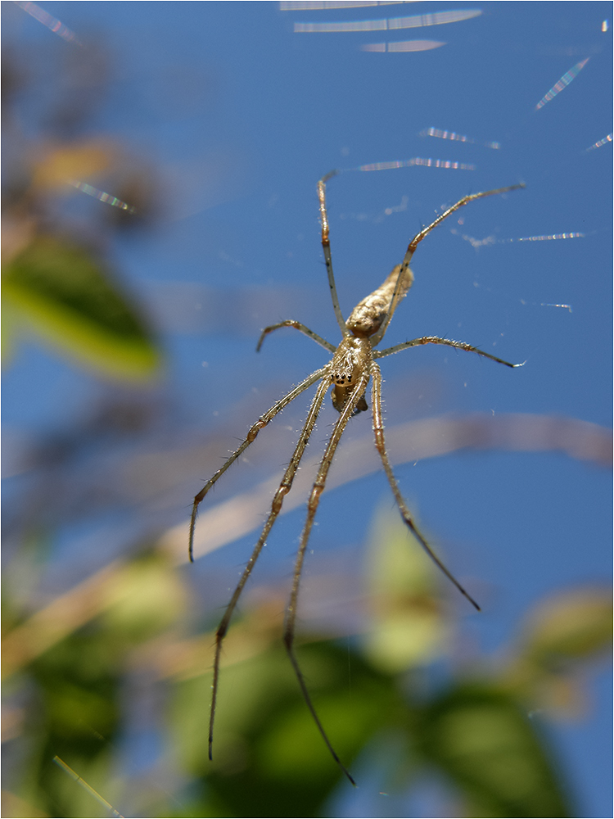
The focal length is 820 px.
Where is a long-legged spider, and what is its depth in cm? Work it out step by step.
Pixel: (346, 401)
Endpoints: (209, 755), (459, 200)
Size in pixels = √((459 - 209)² + (755 - 200)²) = 609 px
Actual size ≈ 4.5 cm
Distance = focal length × actual size / size in pixels = 820 × 4.5 / 609 = 6.1 cm
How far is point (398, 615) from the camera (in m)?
0.051
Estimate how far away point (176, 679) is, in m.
0.049
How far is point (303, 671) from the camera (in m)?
0.045
